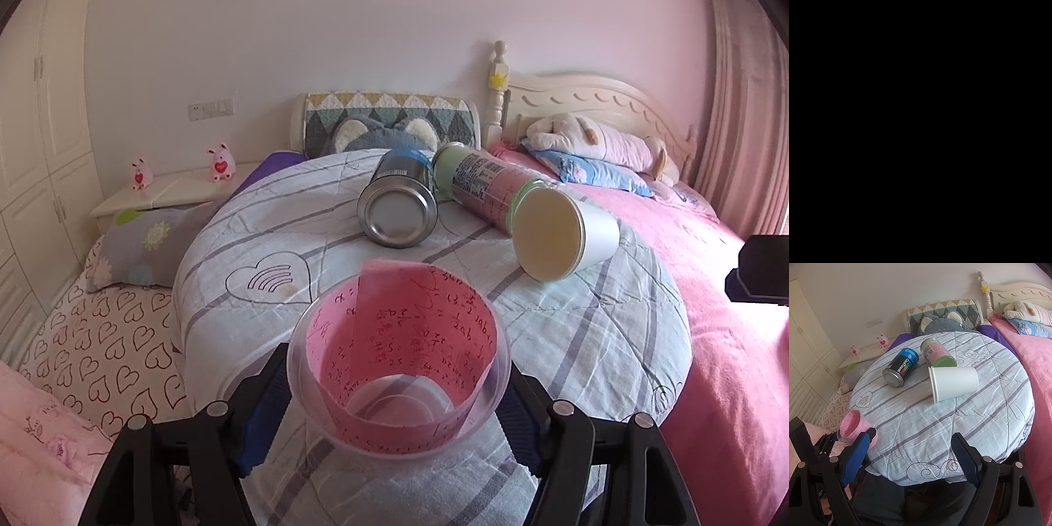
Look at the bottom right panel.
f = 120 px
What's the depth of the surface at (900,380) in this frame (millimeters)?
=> 311 mm
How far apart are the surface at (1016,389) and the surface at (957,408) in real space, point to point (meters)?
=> 0.152 m
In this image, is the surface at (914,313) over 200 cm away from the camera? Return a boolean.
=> False
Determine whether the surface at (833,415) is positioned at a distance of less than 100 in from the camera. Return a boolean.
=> True
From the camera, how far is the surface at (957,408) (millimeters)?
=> 239 mm
